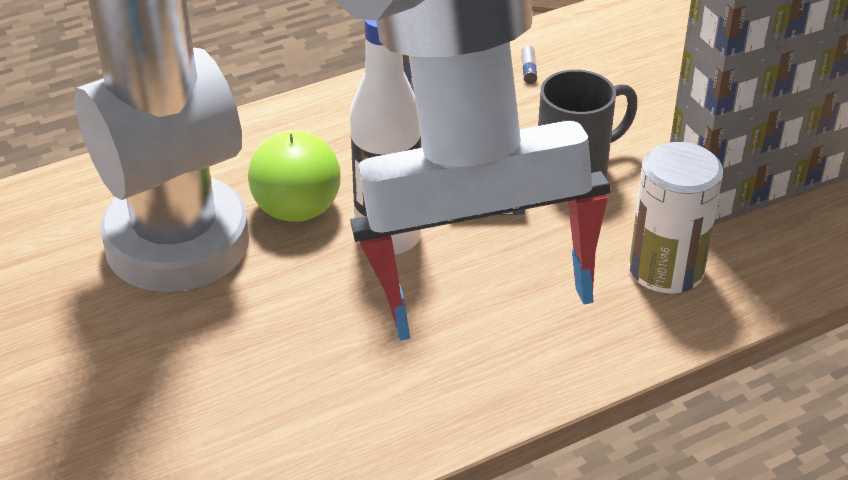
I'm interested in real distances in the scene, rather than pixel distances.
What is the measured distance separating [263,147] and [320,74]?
184.4cm

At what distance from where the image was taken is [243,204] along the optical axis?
1.25m

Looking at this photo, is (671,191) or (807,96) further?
(807,96)

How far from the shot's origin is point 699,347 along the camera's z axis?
3.810 feet

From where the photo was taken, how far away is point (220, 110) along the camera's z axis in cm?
113.6

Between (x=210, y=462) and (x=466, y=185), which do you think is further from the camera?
(x=210, y=462)

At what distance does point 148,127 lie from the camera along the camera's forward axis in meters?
1.11

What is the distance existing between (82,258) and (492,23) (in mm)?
699

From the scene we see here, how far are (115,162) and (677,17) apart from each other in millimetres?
694

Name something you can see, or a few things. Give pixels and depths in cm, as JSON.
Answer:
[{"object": "can", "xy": [674, 217], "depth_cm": 114.5}]

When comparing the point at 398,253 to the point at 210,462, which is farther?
the point at 398,253

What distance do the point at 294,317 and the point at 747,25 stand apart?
0.45 metres

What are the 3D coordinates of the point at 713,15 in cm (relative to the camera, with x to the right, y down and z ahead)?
(23.6, -18.3, 113.7)

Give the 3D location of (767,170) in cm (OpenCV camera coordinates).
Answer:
(31.0, -6.3, 126.0)

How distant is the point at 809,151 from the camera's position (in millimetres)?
1270

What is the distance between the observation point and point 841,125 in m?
1.27

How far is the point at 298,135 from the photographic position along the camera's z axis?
4.105 feet

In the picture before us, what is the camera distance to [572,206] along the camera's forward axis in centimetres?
72.8
